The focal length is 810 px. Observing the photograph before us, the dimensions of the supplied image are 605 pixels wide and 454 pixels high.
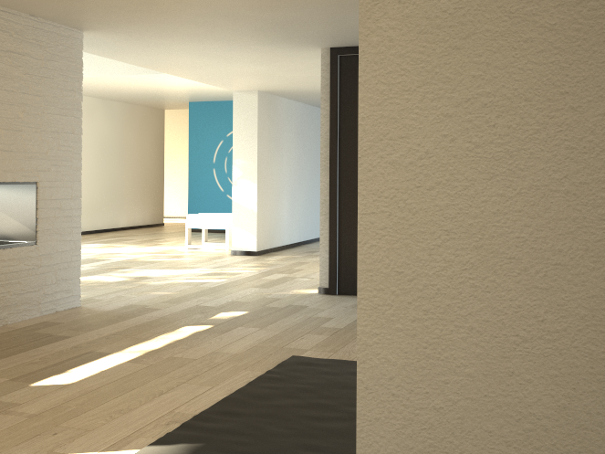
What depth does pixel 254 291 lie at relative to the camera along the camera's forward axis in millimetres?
6573

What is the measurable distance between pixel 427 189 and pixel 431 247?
0.09m

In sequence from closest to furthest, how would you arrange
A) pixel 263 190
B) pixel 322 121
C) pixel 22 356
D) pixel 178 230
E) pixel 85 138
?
pixel 22 356
pixel 322 121
pixel 263 190
pixel 85 138
pixel 178 230

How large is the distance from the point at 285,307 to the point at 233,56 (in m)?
2.28

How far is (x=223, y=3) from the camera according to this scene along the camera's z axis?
15.4 ft

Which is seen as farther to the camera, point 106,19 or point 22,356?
point 106,19

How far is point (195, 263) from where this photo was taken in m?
8.65

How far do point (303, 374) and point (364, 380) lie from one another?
2.51 metres

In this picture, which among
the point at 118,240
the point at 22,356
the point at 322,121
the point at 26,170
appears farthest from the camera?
the point at 118,240

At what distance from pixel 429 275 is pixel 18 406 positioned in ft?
7.99

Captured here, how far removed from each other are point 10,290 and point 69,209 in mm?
801

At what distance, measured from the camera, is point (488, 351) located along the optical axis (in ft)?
4.19

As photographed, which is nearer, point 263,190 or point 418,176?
point 418,176

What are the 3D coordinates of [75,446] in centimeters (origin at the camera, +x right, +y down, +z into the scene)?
(-78, 74, 278)

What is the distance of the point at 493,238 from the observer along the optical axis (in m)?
1.27

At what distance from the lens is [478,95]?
1259 mm

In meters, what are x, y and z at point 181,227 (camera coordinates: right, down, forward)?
(-2.21, 0.02, 14.70)

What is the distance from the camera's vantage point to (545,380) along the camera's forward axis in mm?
1254

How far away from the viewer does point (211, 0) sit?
4626mm

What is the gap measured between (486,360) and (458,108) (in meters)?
0.39

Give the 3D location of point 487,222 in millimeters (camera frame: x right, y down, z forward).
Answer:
(284, -8, 1266)

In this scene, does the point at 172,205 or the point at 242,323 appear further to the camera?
the point at 172,205

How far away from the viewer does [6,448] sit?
2740 mm
